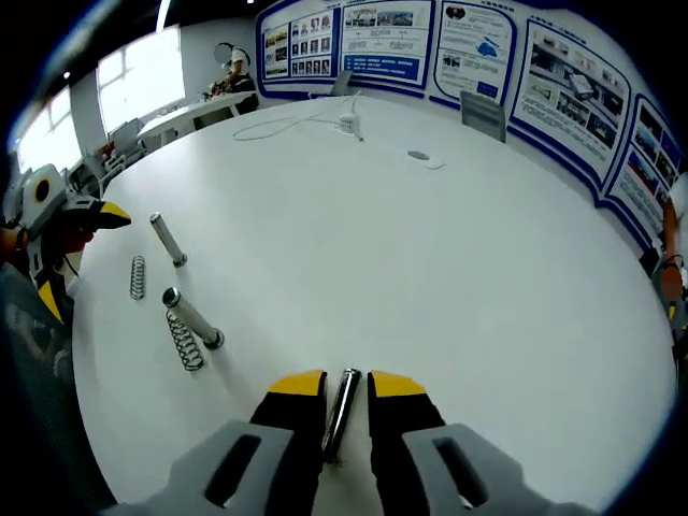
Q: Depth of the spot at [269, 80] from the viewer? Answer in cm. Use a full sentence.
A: In camera coordinates, the spot at [269, 80] has a depth of 288.7 cm.
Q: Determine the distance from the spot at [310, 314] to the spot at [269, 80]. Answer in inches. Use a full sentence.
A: The segment joining the spot at [310, 314] and the spot at [269, 80] has a length of 179.9 in.
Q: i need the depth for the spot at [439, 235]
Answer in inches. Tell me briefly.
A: The spot at [439, 235] is at a depth of 8.6 in.
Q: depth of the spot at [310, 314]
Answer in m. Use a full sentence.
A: The spot at [310, 314] appears at a camera distance of 0.157 m.
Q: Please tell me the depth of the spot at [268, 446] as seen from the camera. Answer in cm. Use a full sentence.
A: The spot at [268, 446] has a depth from the camera of 4.8 cm.
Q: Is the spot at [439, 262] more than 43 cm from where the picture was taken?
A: no
